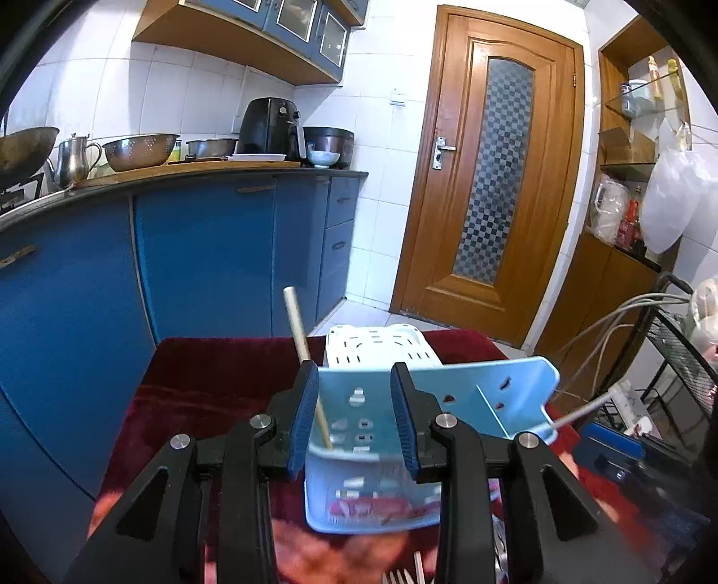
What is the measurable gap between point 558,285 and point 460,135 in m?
0.96

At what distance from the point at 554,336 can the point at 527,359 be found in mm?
1286

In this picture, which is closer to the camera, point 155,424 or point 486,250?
point 155,424

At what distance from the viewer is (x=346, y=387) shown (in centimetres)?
16.8

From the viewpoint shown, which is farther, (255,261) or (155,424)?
(255,261)

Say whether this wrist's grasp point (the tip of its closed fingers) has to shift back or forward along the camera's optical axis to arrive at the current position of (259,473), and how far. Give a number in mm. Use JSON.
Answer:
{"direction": "back", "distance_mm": 73}

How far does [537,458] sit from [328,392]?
0.13 meters

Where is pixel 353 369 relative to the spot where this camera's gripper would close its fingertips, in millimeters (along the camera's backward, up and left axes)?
(-34, -8, 3)

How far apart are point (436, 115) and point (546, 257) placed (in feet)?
3.15

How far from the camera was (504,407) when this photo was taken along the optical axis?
20.7 cm

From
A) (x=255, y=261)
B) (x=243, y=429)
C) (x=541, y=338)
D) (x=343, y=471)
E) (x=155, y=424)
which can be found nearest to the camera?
(x=243, y=429)

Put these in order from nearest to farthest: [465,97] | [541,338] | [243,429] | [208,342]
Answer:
[243,429] → [208,342] → [465,97] → [541,338]

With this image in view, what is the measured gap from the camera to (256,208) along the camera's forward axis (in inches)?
28.01

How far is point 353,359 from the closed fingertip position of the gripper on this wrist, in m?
0.13

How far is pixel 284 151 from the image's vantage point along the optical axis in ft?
3.20

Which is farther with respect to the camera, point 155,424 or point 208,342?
point 208,342

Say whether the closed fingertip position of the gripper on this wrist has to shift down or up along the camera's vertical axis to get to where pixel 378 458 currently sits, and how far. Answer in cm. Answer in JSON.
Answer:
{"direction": "down", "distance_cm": 3.7}

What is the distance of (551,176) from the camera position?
107.5 centimetres

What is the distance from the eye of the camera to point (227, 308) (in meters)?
0.72

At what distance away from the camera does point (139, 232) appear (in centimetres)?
38.5

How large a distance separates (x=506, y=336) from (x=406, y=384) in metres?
1.67

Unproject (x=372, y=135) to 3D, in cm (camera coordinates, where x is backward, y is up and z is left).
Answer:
(-132.2, 89.7, -7.7)

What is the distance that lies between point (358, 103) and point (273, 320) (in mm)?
1242

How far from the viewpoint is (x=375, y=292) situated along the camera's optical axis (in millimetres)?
1702

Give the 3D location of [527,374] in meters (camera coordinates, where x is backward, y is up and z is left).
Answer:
(-0.192, -0.062, -0.140)

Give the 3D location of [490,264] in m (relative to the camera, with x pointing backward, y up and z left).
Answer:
(-1.400, 0.195, -0.732)

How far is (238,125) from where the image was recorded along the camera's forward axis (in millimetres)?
1053
